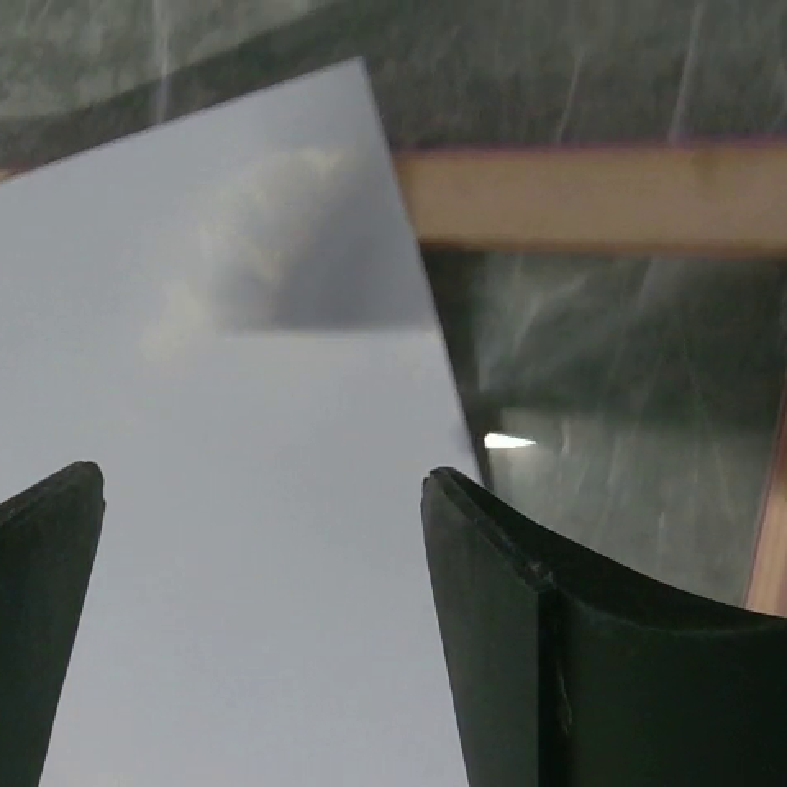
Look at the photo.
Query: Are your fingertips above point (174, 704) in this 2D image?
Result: Yes.
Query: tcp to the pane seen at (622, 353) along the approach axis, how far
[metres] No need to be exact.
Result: In the pointing direction, the distance still to close between the jaws and the pane seen at (622, 353) is 0.02 metres.
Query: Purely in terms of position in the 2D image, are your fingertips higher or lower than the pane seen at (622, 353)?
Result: The fingertips are lower in the 2D image.
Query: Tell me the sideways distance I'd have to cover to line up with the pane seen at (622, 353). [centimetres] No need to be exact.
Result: Laterally, the pane seen at (622, 353) lies away from the gripper tips by 7 centimetres right.
